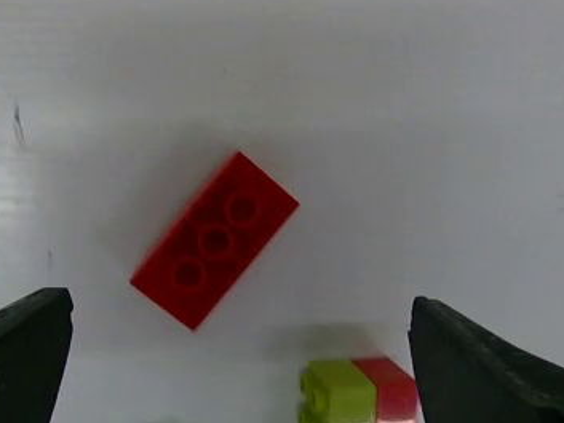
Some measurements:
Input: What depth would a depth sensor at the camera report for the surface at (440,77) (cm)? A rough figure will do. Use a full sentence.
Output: From the viewpoint of this photo, the surface at (440,77) is 28cm away.
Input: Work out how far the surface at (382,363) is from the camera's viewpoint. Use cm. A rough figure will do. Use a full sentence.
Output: Along the camera's viewing axis, the surface at (382,363) is 27cm out.
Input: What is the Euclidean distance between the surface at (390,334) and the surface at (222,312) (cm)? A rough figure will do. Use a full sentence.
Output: The straight-line distance between the surface at (390,334) and the surface at (222,312) is 8cm.
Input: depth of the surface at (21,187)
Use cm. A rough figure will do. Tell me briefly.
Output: The surface at (21,187) is at a depth of 24cm.
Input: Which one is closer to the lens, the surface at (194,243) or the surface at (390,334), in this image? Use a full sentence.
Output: Of the surface at (194,243) and the surface at (390,334), the shallower in depth is the surface at (194,243).
